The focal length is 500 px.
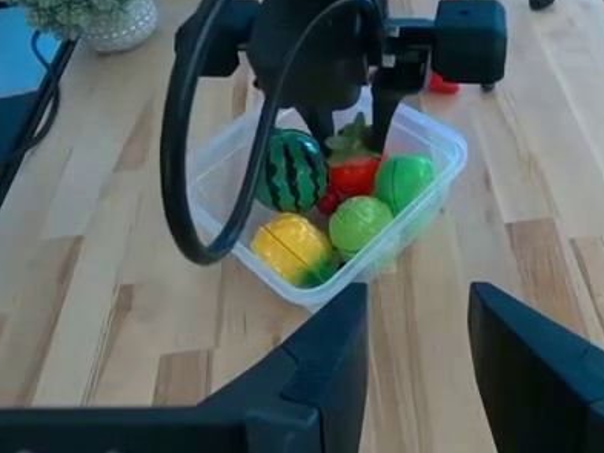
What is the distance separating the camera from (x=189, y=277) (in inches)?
16.66

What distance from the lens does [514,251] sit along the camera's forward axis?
0.365m

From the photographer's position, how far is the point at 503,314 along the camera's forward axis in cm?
8.5

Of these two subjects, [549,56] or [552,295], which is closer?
[552,295]

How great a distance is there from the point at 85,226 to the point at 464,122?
0.357 metres

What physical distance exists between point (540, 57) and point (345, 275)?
34.2 cm

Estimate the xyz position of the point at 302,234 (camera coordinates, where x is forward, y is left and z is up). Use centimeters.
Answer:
(37.0, -0.2, -0.5)

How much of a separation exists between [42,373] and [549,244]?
38.6cm

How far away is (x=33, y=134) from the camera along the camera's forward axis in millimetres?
588

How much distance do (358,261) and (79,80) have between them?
474 millimetres

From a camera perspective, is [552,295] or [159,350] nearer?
[552,295]

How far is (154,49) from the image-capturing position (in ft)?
2.111

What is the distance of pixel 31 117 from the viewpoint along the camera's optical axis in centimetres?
60.2

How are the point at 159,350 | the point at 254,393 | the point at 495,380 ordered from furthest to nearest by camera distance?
the point at 159,350
the point at 495,380
the point at 254,393

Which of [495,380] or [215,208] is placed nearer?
[495,380]

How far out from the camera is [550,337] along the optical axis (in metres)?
0.075

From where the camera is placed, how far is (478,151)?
1.415 ft

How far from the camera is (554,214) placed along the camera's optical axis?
37.6cm

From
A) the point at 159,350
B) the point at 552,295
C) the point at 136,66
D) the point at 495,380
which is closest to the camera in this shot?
the point at 495,380

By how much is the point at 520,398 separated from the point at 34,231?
500mm

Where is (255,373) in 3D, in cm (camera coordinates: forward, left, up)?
(7.0, 0.6, -2.0)

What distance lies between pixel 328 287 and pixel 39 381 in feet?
0.753

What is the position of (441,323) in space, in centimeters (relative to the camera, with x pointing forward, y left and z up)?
(34.7, -9.8, -6.8)
